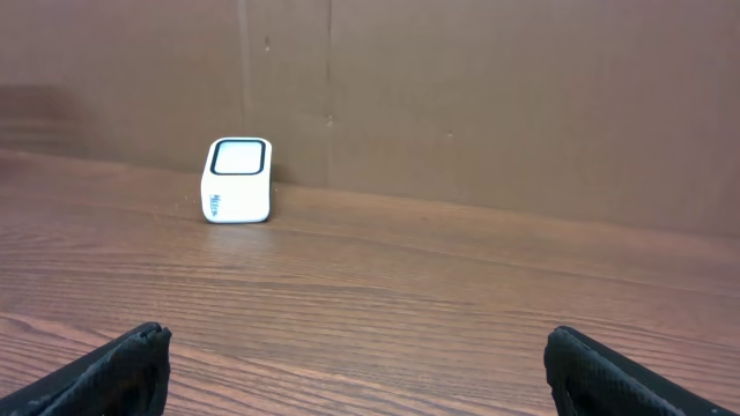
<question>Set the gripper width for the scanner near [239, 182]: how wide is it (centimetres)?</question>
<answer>Roughly 8.9 centimetres</answer>
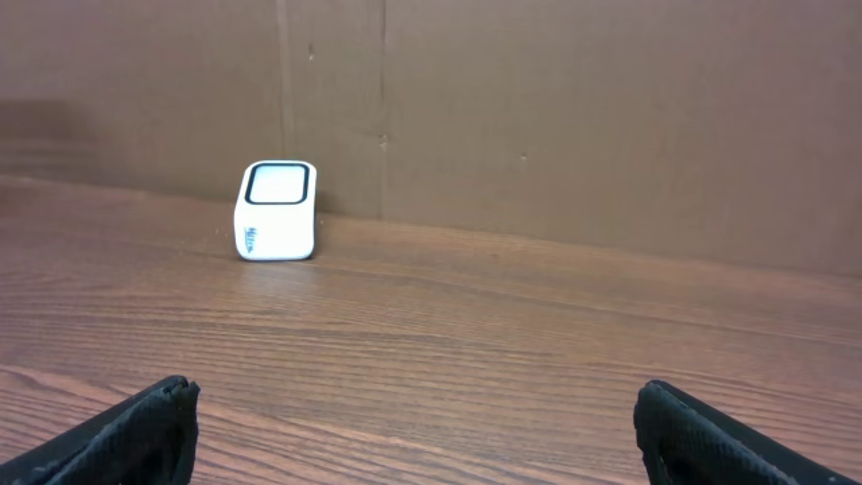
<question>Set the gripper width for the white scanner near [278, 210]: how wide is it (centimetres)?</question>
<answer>Roughly 8.9 centimetres</answer>
